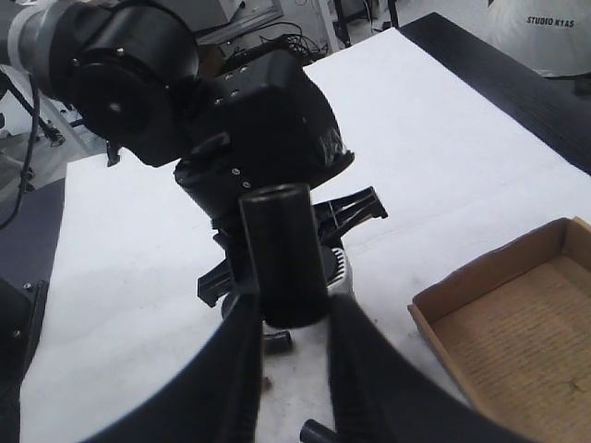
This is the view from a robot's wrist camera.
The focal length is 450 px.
What's the minimum gripper opening that fits around the black held sleeve located at [277, 248]?
=> 1.7 centimetres.
How long is it, the black held sleeve located at [277, 248]?
=> 3.6 centimetres.
What's the depth of the black held sleeve located at [277, 248] in this frame?
=> 11.1 centimetres.
